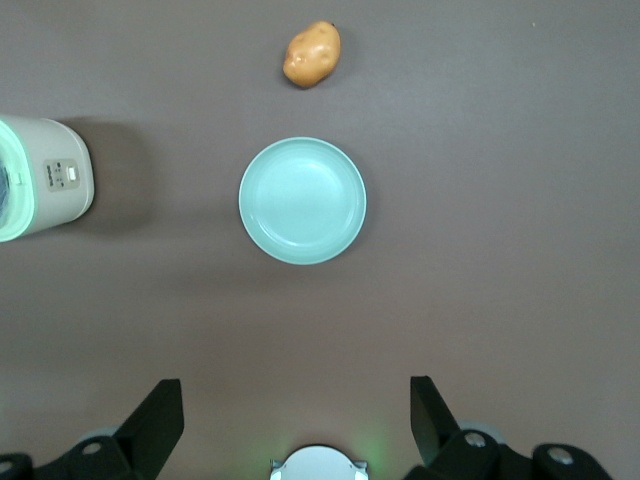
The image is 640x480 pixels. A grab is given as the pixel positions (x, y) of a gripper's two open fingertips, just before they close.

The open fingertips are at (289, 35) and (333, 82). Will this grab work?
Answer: Yes

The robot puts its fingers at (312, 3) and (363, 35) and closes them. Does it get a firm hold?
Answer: No

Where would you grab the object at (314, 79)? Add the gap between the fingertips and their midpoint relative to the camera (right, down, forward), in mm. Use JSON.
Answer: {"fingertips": [[296, 30], [329, 84]], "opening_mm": 86, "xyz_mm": [-16, -262, 549]}

